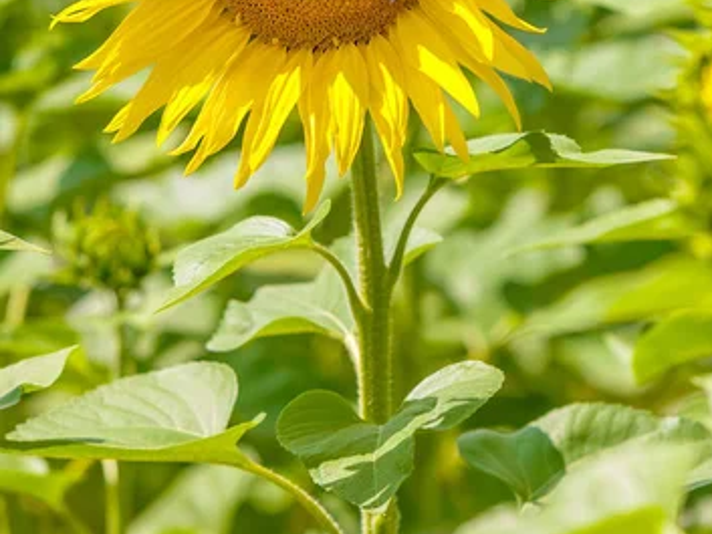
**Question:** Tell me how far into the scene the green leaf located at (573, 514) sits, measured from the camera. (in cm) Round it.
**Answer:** 83 centimetres.

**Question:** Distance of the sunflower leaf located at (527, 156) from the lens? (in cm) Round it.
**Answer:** 103 centimetres.

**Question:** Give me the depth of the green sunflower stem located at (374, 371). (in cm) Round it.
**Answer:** 106 centimetres.

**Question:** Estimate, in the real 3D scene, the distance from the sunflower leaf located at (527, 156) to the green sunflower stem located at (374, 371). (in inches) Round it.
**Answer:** 4 inches.

